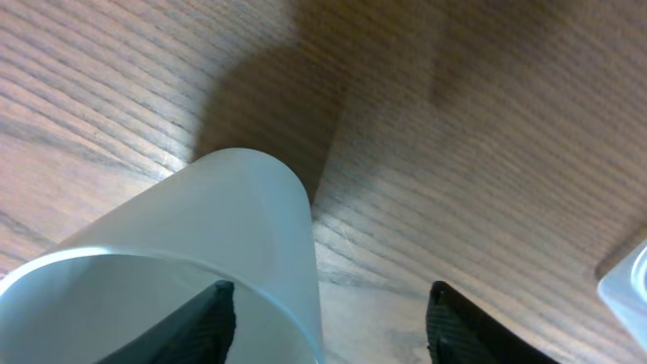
Estimate the distance between the camera and the spot at (480, 146).
(A) 24.6 centimeters
(B) 13.5 centimeters
B
i need the depth for the spot at (419, 95)
(A) 12.7 centimeters
(B) 20.6 centimeters
A
I'd like the distance from the camera to the spot at (486, 178).
(A) 46.6 centimeters
(B) 14.2 centimeters
(C) 31.3 centimeters
(D) 21.1 centimeters
B
